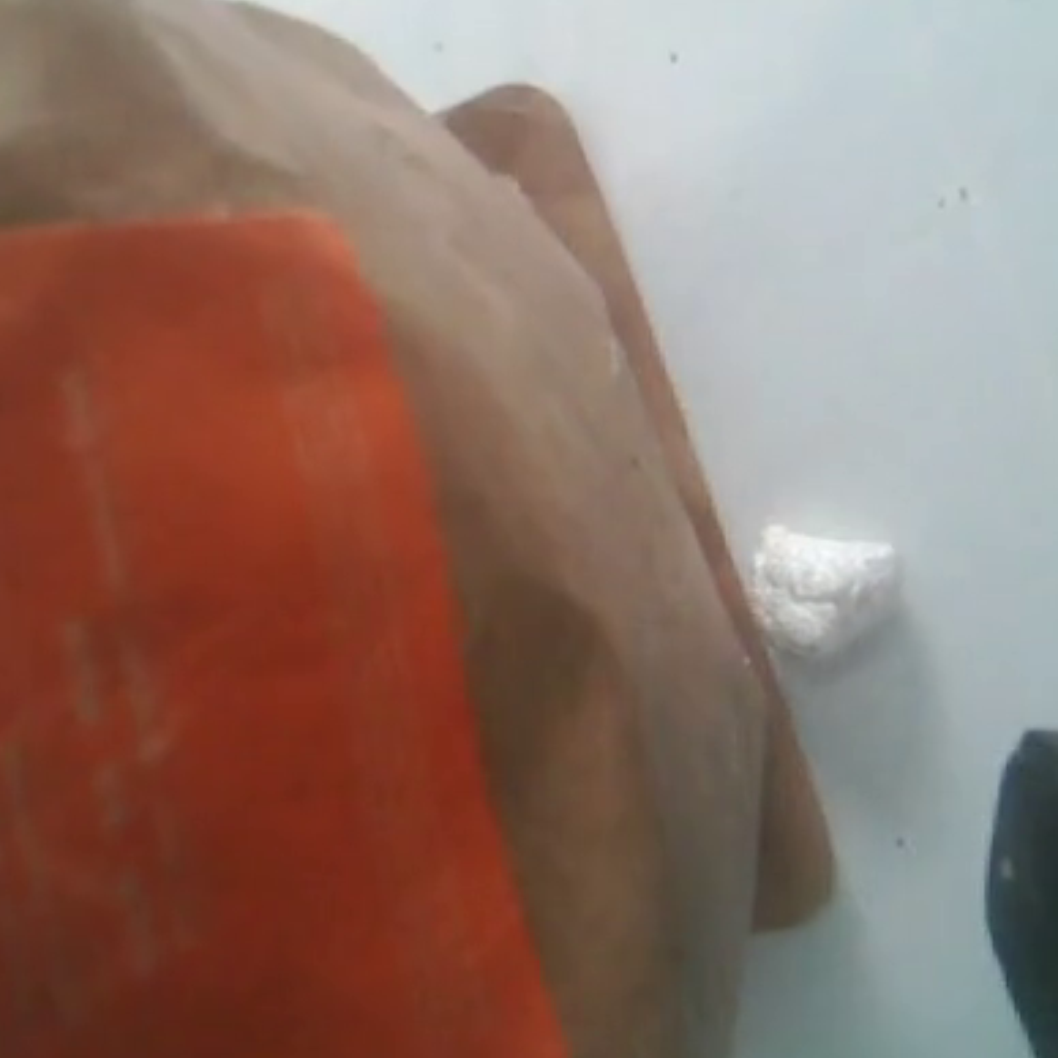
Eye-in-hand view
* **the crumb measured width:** 1.8 cm
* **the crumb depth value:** 17.9 cm
